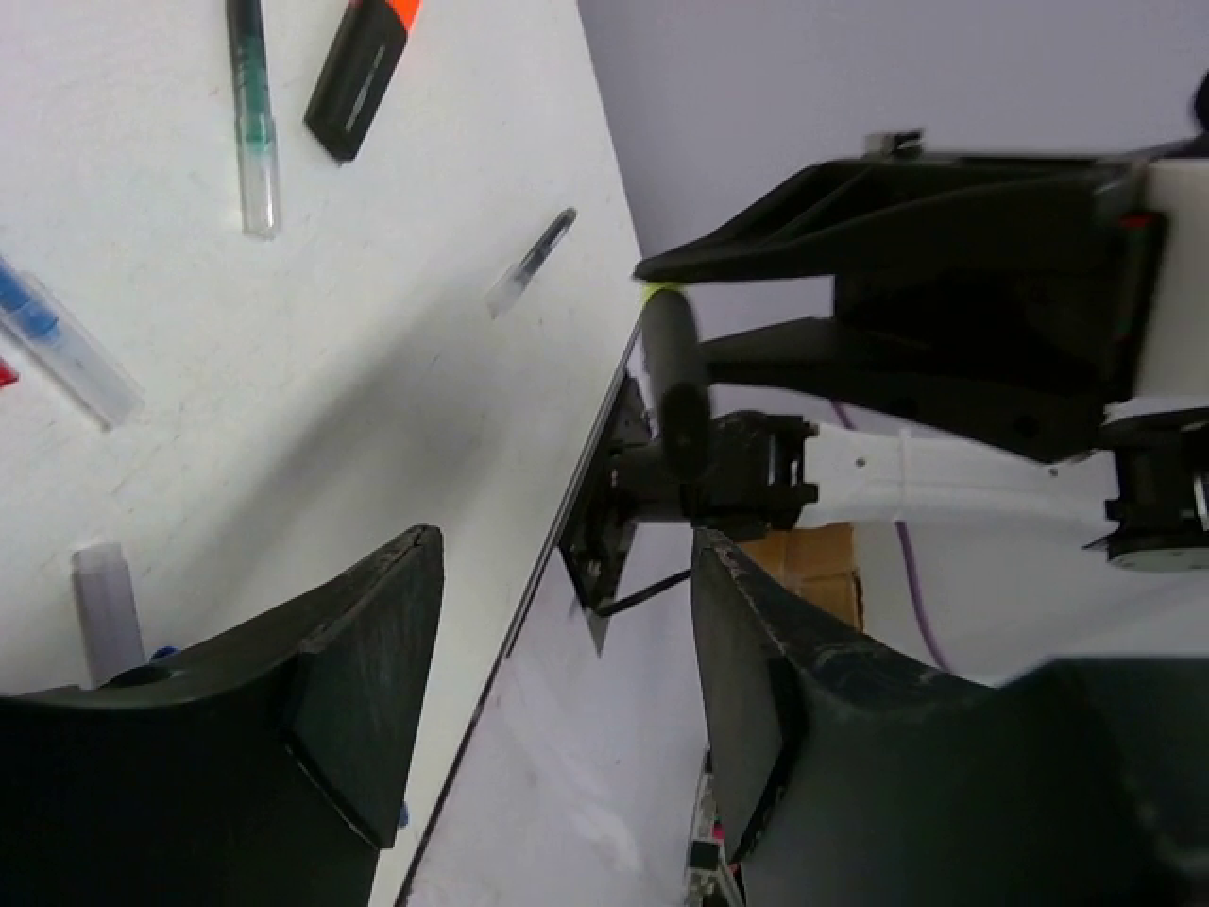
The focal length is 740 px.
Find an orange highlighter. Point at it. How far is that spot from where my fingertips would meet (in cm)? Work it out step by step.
Where the fingertips would meet: pixel (563, 544), depth ≈ 14.9 cm
Orange highlighter: pixel (374, 33), depth ≈ 30.7 cm
Forward = object depth - fingertip depth = 30.7 - 14.9 = 15.8 cm
Right of the fingertips ≈ -8.5 cm
Down from the fingertips ≈ -19.5 cm
Total distance = √(forward² + right² + down²) = √(15.8² + (-8.5)² + (-19.5)²) = 26.5 cm
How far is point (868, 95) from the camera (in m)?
0.614
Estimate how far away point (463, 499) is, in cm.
38.9
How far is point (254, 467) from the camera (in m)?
0.259
